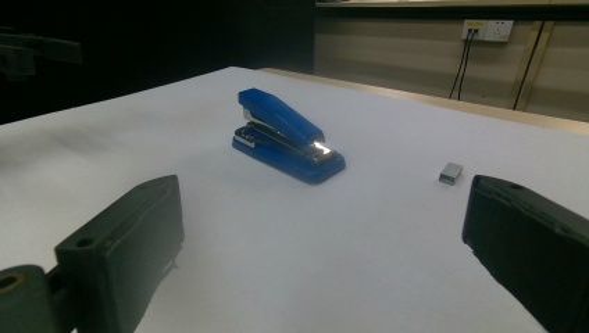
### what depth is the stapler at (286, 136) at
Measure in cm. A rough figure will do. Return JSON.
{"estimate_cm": 29}

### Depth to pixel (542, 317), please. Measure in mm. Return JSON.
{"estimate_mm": 67}

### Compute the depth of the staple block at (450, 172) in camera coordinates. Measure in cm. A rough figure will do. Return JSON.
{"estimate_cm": 26}

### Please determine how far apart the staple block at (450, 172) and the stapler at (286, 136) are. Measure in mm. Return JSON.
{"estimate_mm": 151}

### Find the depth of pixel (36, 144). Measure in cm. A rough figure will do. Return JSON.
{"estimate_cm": 39}

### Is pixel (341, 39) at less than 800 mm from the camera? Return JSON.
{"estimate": false}

